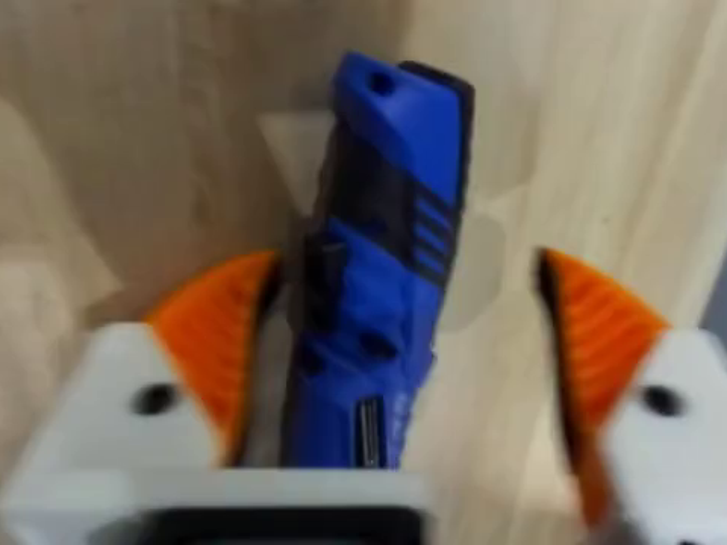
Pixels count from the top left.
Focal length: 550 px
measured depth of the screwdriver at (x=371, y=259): 7.6 inches
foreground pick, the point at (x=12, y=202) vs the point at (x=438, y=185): the point at (x=12, y=202)
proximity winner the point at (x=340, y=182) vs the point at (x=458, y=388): the point at (x=340, y=182)
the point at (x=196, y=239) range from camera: 7.4 inches
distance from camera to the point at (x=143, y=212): 7.0 inches
